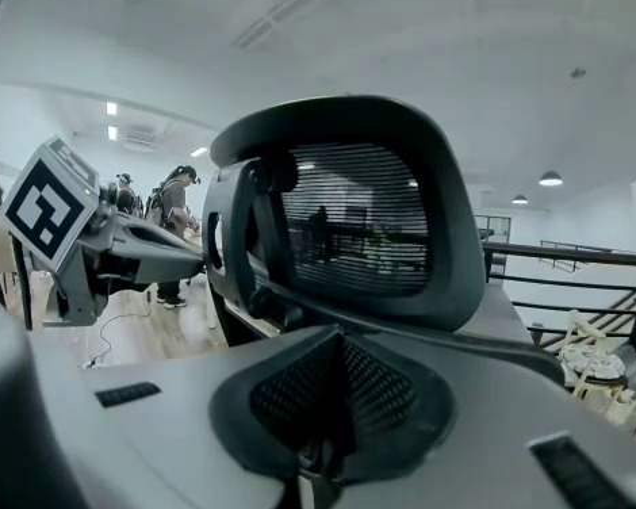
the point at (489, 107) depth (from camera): 2.18 m.
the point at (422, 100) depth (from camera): 2.56 m.
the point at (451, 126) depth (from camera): 2.97 m.
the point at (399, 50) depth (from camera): 1.74 m.
